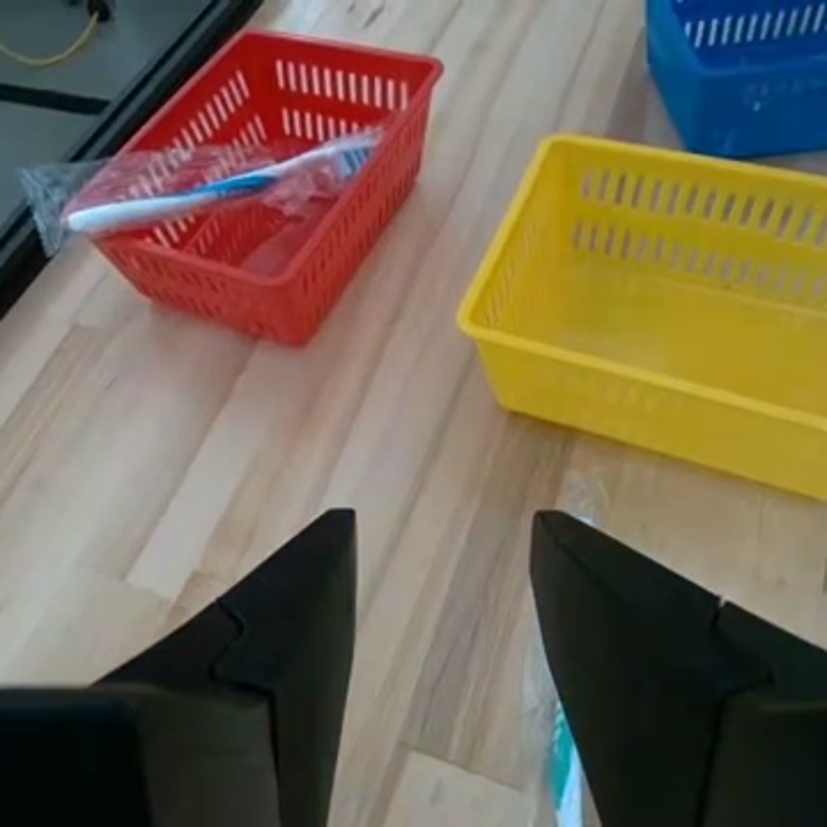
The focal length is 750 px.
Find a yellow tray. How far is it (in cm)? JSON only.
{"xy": [713, 313], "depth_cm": 30.9}
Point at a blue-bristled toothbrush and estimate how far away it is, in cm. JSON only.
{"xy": [345, 150], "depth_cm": 34.9}
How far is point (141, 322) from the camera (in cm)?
34.5
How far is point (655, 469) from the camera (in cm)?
27.5
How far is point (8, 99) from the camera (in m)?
2.047
